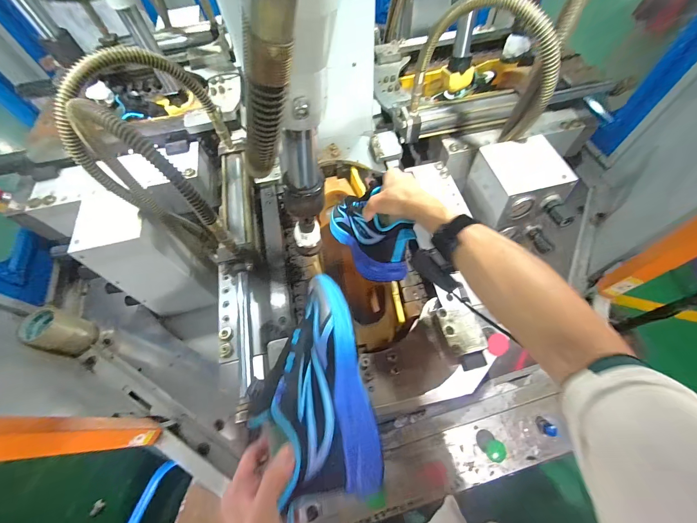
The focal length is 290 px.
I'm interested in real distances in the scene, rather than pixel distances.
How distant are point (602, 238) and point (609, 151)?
0.369m

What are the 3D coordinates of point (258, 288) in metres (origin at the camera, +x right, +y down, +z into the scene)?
(-0.173, 0.051, 0.559)

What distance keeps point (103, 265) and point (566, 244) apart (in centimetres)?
116.9

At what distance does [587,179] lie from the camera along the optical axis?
3.293 feet

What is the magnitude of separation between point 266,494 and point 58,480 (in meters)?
1.677

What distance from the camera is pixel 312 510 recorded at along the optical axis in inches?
21.21

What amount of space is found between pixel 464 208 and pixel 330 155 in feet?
1.124

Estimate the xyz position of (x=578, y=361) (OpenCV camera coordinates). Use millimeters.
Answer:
(196, 85, 249)

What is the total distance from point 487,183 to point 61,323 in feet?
3.537

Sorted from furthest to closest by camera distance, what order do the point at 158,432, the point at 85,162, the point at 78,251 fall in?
the point at 158,432
the point at 78,251
the point at 85,162

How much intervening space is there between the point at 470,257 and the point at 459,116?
1.804 feet

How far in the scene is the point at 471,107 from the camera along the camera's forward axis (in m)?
0.700

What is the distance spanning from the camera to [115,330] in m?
0.814

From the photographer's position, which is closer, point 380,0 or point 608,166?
point 608,166

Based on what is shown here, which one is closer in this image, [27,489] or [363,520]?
[363,520]

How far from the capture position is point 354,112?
0.732m

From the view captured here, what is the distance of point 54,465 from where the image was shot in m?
1.261

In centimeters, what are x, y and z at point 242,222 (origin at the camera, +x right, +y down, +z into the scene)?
(-21.3, -7.9, 58.7)

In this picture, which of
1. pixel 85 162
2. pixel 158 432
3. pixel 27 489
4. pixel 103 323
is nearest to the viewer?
pixel 85 162

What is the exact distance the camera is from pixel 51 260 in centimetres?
82.6

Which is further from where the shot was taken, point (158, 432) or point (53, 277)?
point (53, 277)

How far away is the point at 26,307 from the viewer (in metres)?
0.736

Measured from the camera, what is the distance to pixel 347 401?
0.319m
